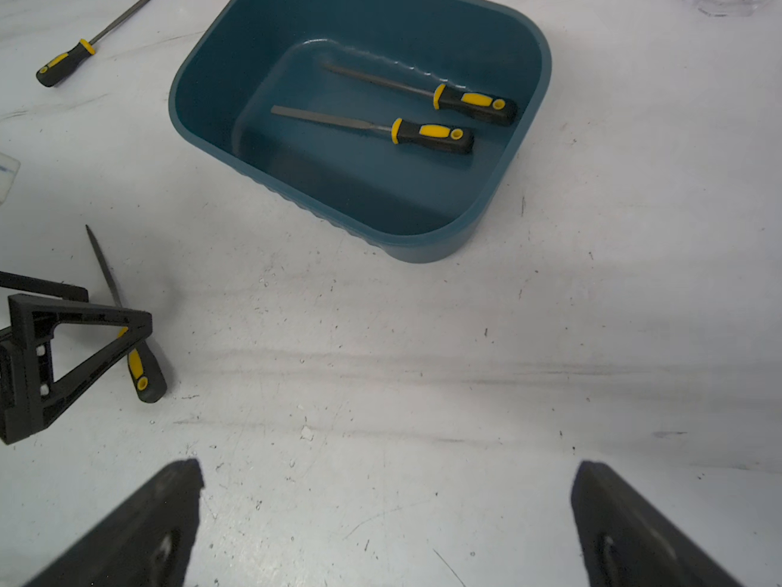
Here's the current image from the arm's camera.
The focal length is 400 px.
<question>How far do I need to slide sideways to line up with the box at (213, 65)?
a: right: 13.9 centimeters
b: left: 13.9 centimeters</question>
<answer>b: left: 13.9 centimeters</answer>
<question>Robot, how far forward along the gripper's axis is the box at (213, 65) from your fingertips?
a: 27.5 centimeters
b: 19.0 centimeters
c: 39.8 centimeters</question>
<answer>a: 27.5 centimeters</answer>
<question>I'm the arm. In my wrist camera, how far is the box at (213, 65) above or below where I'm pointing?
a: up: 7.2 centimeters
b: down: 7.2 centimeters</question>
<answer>a: up: 7.2 centimeters</answer>
